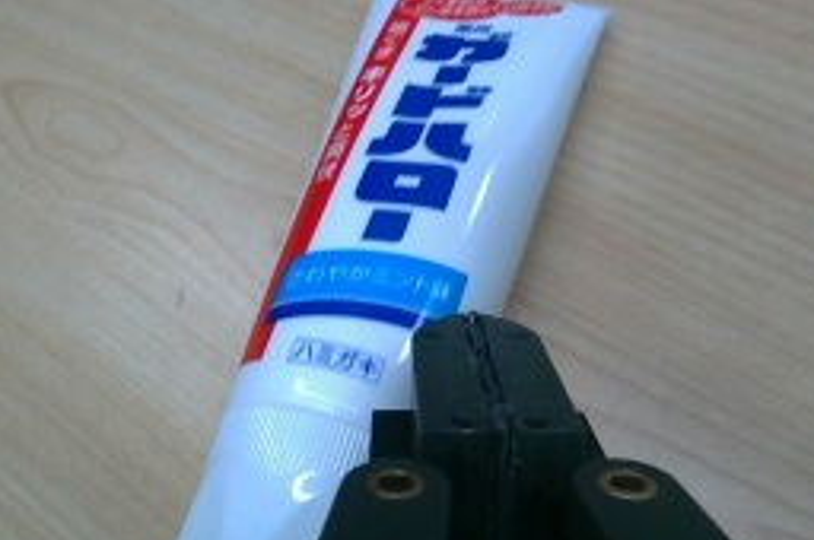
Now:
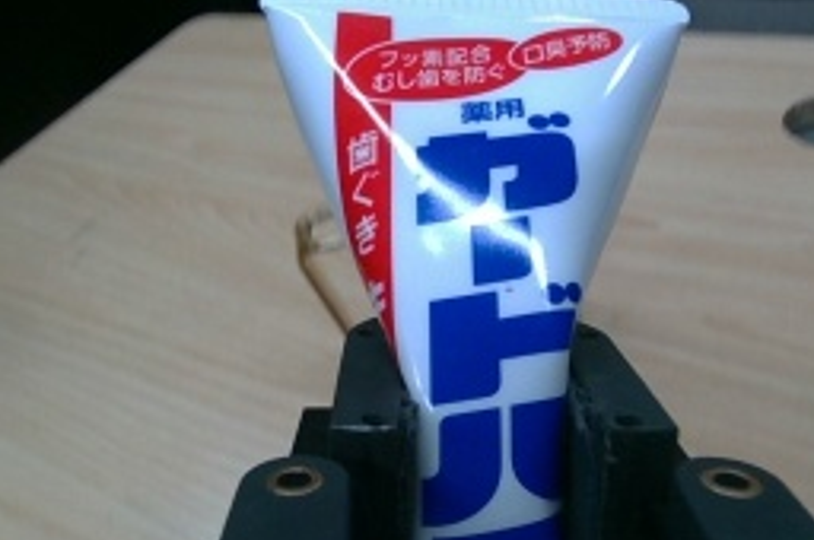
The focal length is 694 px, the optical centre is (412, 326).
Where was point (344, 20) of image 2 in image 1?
moved
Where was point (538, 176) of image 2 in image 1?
moved
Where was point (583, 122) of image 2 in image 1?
moved
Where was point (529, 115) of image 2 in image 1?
moved
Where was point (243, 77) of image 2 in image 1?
out of view
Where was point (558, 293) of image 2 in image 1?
moved
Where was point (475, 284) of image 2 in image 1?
moved
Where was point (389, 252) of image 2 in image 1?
moved
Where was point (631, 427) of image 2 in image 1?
on the gripper
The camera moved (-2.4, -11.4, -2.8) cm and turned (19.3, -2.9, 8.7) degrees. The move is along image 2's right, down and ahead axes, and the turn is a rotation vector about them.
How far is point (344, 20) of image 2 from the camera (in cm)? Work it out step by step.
In image 1: it moved, so can't triangulate
Estimated depth: about 8.3 cm
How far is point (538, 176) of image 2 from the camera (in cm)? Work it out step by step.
In image 1: it moved, so can't triangulate
Estimated depth: about 8.2 cm
